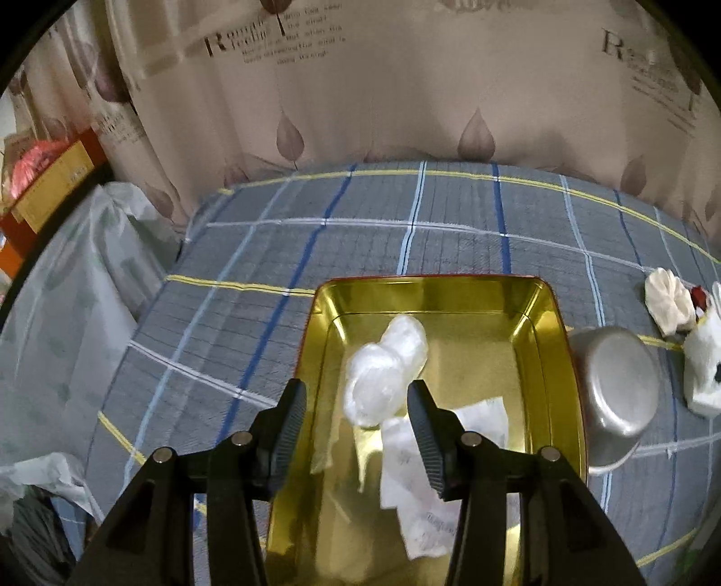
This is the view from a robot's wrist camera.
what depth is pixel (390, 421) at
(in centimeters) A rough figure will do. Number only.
16
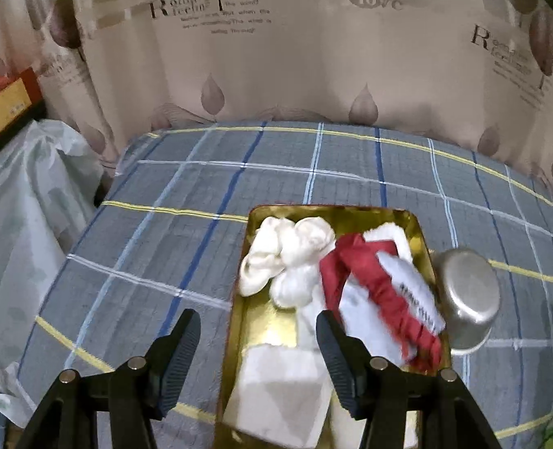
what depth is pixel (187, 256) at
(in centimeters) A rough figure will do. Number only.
27
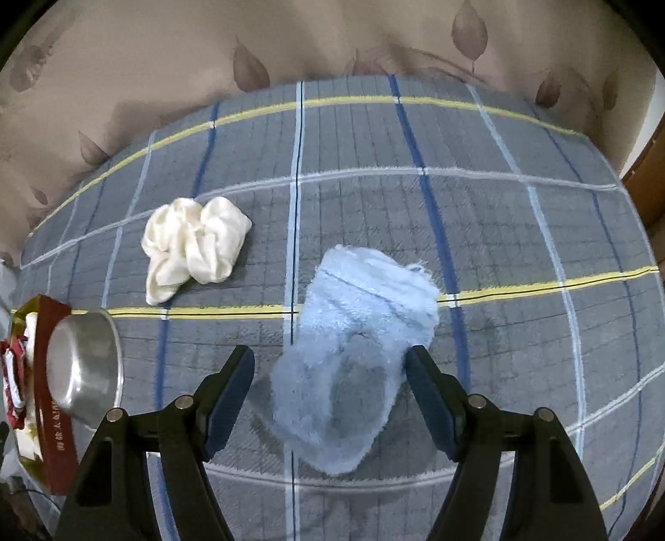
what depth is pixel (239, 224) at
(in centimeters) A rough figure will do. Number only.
18
